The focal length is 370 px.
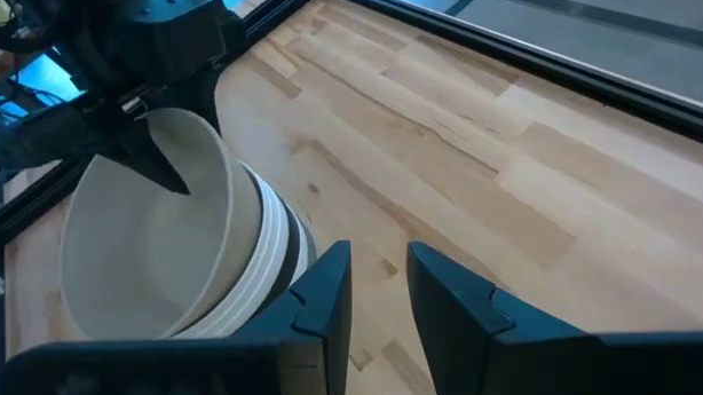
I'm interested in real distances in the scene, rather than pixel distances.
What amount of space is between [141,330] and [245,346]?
279 millimetres

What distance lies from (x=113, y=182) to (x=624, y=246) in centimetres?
41.1

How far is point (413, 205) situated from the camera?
15.60 inches

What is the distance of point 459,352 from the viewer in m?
0.073

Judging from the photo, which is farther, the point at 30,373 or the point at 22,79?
the point at 22,79

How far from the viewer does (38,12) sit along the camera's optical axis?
209mm

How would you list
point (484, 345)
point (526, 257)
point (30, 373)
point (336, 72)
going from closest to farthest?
point (30, 373), point (484, 345), point (526, 257), point (336, 72)

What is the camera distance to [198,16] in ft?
0.678

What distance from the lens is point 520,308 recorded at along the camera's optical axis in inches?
2.70

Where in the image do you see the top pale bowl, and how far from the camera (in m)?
(148, 236), 0.297 m

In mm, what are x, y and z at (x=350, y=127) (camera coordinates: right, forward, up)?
(-1, 489, 92)

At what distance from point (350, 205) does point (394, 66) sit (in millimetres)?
224

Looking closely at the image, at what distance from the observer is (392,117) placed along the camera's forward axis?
0.473 metres

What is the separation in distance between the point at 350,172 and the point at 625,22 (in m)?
1.653

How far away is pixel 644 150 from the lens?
339 mm

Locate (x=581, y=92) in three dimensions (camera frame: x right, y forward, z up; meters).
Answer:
(0.245, 0.394, 0.112)

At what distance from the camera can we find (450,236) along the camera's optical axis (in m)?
0.363
